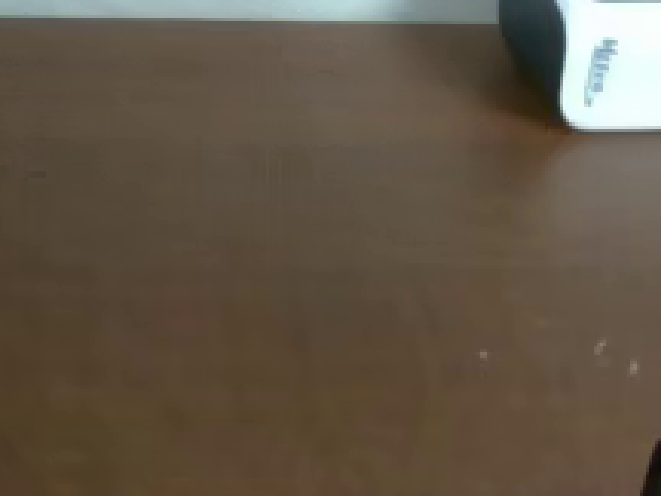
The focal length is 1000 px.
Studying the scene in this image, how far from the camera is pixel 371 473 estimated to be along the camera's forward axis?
331 millimetres

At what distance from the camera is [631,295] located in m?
0.427

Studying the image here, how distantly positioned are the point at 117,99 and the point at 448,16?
0.234m

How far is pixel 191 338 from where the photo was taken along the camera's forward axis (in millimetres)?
370

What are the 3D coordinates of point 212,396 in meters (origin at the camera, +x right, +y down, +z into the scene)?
(-0.042, 0.051, 0.348)

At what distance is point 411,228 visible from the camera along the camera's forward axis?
1.467 ft

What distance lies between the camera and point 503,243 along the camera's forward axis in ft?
1.466

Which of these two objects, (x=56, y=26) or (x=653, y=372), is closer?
(x=653, y=372)

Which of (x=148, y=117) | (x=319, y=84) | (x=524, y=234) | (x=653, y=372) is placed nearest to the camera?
(x=653, y=372)

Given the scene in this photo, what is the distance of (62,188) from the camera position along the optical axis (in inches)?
17.40

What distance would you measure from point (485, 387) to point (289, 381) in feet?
0.226

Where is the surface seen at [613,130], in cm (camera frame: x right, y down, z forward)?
(14.3, -6.2, 54.2)

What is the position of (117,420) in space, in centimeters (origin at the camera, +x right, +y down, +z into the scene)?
(-7.2, 5.8, 33.2)

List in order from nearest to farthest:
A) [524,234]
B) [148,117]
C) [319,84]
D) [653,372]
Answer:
[653,372], [524,234], [148,117], [319,84]

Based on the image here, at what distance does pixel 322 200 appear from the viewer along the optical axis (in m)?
0.458

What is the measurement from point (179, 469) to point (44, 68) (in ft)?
0.973

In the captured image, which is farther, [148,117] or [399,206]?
[148,117]

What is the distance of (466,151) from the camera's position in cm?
51.0

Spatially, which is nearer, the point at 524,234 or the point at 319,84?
the point at 524,234

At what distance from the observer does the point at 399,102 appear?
54.7 centimetres

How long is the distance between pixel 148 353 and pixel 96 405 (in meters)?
0.032

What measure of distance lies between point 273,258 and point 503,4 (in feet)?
0.861

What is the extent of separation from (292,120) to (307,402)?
20.4 centimetres
